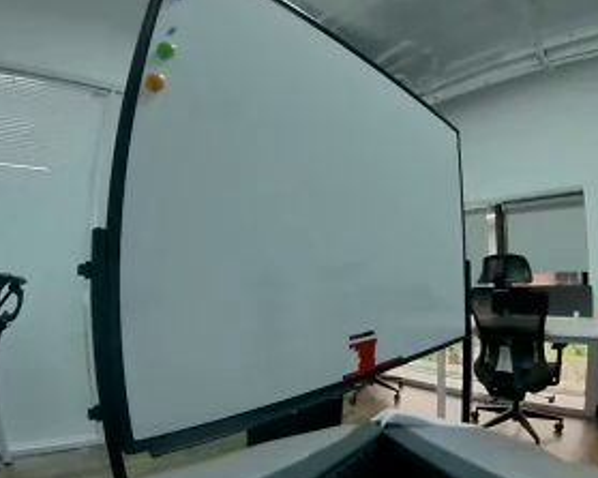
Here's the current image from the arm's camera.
depth of pixel [515, 221]
Roughly 2.34 m from the viewpoint.
Please report the distance between the lens and pixel [530, 243].
Pixel [530, 243] sits about 2.22 m away.
Let me know the depth of pixel [532, 425].
I'd estimate 1.64 m.
